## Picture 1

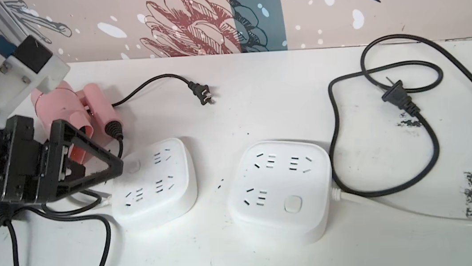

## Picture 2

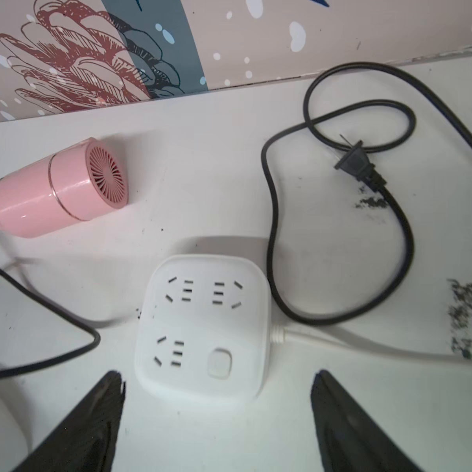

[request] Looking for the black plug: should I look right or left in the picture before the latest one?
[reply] right
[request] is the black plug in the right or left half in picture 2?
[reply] right
